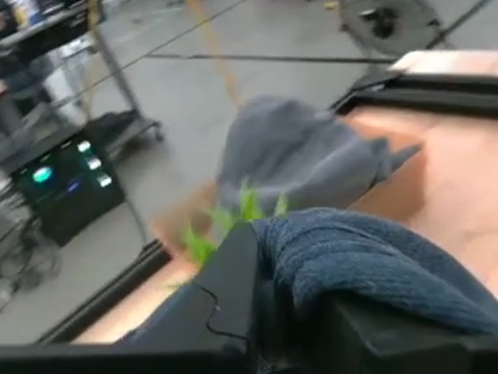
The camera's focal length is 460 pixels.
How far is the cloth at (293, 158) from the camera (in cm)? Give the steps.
Actual size ~ 16.1 cm
Edge pixels: (225, 149), (392, 172)
Size in pixels = sqrt((392 - 225)**2 + (172 - 149)**2) = 169 px
Depth = focal length * actual size / size in pixels = 460 * 16.1 / 169 = 43.8 cm
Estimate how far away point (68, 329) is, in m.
0.488
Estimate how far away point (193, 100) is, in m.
3.423
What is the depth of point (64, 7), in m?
2.559
